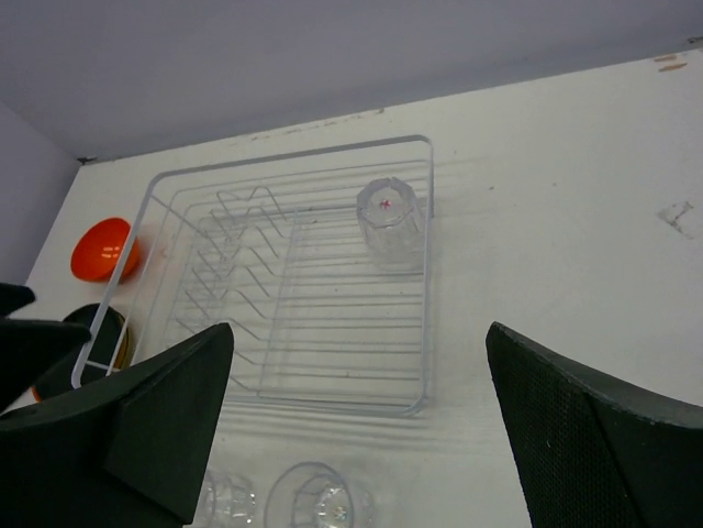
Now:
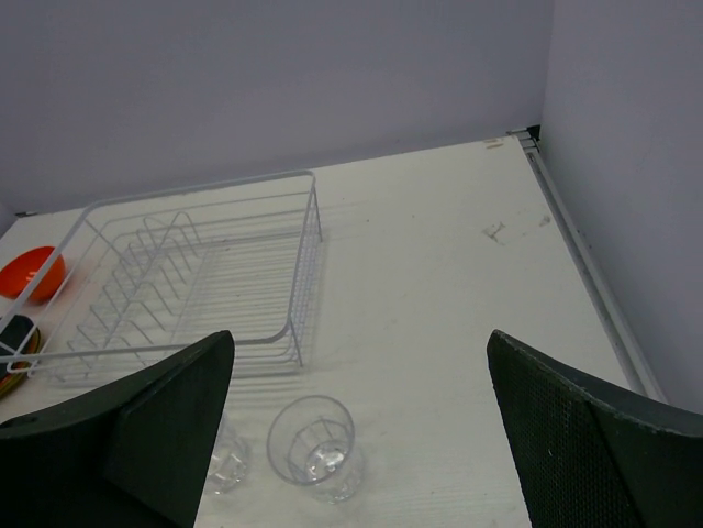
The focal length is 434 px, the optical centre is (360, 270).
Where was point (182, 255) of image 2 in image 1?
[269, 233]
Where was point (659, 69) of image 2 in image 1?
out of view
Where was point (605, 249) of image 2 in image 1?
out of view
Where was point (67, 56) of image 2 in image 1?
out of view
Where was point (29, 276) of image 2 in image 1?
[104, 254]
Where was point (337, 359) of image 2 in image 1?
[467, 392]
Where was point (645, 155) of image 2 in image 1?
out of view
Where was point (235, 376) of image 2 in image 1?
[346, 402]
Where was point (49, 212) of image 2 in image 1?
[113, 160]
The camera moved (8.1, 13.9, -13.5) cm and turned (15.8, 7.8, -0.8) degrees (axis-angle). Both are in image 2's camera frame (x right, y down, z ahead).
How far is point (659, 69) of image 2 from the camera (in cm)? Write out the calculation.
Match in image 1: out of view, so can't triangulate
Estimated depth ~ 43.5 cm
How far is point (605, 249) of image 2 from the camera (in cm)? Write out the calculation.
Match in image 1: out of view, so can't triangulate
Estimated depth ~ 59.9 cm
